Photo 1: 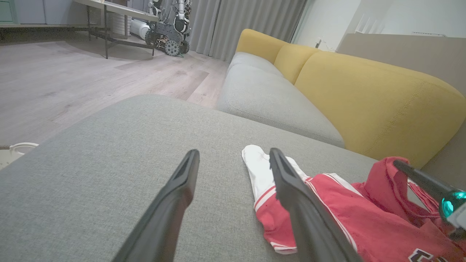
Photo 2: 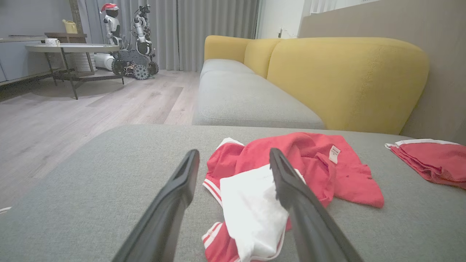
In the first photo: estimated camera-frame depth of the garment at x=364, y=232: 24 centimetres.
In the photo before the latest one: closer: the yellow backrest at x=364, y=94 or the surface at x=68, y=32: The yellow backrest at x=364, y=94.
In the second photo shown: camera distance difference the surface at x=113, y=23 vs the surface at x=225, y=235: 258 centimetres.
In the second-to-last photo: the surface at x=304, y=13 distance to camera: 295 centimetres.
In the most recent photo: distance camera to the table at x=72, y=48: 148 centimetres.
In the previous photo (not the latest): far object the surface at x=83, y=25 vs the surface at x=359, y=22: The surface at x=83, y=25.
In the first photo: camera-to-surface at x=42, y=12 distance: 142 centimetres.
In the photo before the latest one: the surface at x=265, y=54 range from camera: 265 centimetres.
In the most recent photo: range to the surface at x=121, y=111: 146 centimetres.
